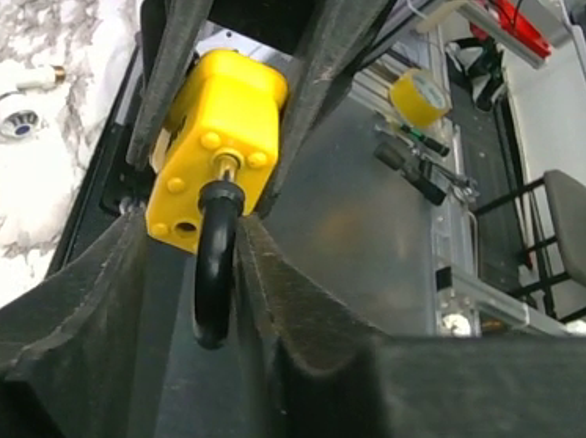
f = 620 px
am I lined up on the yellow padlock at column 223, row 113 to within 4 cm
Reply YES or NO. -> YES
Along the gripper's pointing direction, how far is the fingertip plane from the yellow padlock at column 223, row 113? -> 22 mm along the approach axis.
